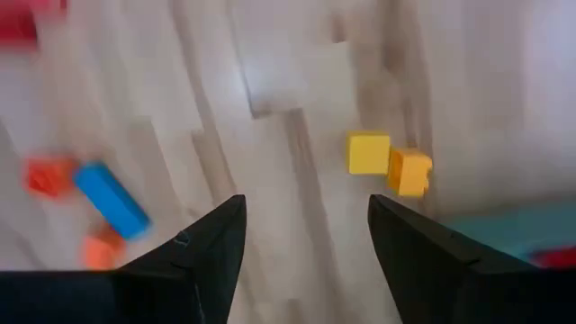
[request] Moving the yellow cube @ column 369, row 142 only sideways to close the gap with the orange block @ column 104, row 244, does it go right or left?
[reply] left
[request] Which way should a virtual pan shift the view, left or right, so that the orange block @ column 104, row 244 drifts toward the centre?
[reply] left
